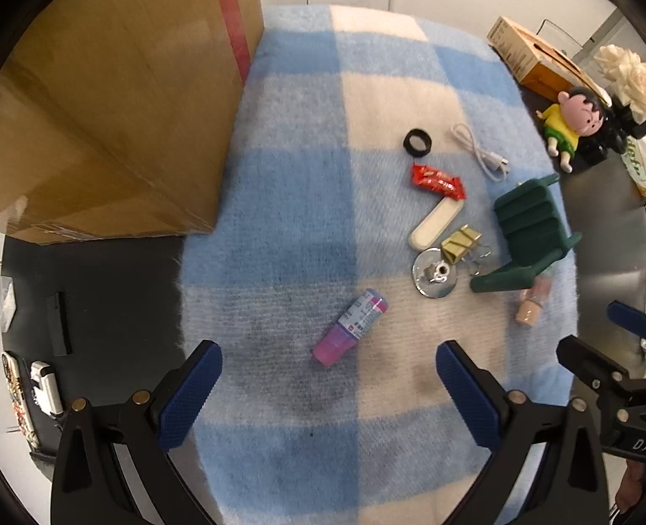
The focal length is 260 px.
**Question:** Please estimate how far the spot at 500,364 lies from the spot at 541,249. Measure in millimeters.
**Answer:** Approximately 102mm

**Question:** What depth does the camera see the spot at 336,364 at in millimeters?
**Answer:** Approximately 167mm

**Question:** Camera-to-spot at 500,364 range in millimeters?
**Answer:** Approximately 170mm

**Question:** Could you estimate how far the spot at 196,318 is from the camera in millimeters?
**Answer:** Approximately 167mm

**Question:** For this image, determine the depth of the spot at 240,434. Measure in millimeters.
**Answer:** Approximately 155mm

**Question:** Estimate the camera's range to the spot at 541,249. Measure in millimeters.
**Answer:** Approximately 147mm

